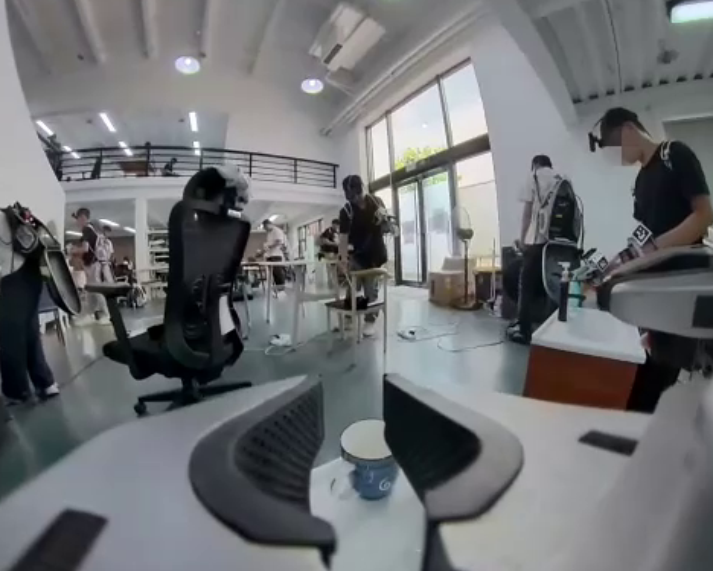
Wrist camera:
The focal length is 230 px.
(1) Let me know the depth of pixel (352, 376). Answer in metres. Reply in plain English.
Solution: The distance between the lens and pixel (352, 376) is 1.532 metres.
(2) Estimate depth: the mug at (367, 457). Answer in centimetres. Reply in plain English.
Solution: The mug at (367, 457) has a depth from the camera of 24.6 centimetres.
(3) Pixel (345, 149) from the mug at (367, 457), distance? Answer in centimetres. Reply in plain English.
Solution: Taking depth into account, pixel (345, 149) and the mug at (367, 457) are 769.0 centimetres apart.
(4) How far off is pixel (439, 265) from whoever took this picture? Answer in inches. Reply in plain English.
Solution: The distance from the camera to pixel (439, 265) is 183.2 inches.
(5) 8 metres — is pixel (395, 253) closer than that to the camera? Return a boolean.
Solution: True
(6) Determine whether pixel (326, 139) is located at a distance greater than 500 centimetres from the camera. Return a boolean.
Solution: True
